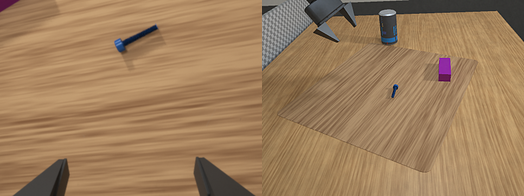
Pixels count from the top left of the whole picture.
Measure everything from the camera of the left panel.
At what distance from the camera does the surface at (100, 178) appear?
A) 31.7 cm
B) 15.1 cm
A
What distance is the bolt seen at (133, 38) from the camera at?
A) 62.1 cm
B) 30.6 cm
B
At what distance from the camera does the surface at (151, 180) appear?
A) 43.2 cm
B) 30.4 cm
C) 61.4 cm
B
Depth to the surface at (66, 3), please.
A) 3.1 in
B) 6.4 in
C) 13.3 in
C
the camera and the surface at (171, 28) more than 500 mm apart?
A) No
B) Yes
A
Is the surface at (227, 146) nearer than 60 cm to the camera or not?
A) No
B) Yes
B
